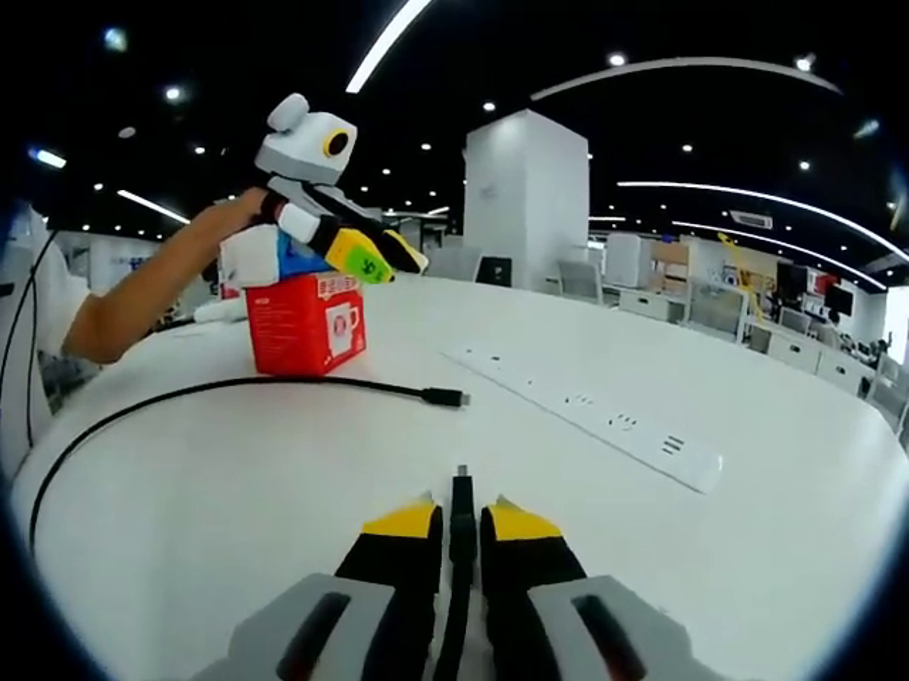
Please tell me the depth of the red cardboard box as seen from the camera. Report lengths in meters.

0.232 m, roughly.

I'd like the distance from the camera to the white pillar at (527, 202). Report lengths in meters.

Close to 2.264 m.

